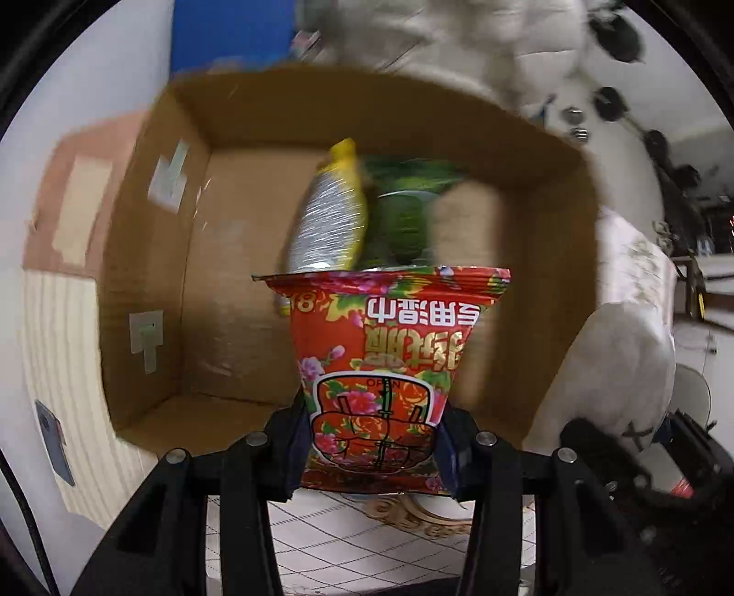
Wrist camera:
- How far into the scene is the spot at (232, 103), counting from the camera? Tell me briefly.
- About 136 millimeters.
- Which of the two, the spot at (377, 105) or the spot at (369, 83), is further from the camera? Tell me briefly.
- The spot at (377, 105), it's more distant.
- The spot at (278, 478) further away than the spot at (329, 81)? (Y/N)
- N.
- How far off is the spot at (380, 518) from whoever took this picture? Tell me briefly.
- The depth is 266 millimeters.
- Is the spot at (349, 472) less than 200 millimeters away from where the picture was taken? (Y/N)
- Y.
- Please determine how far apart the spot at (369, 83) and the spot at (349, 472) are. Tell me briefly.
- Somewhere around 204 millimeters.
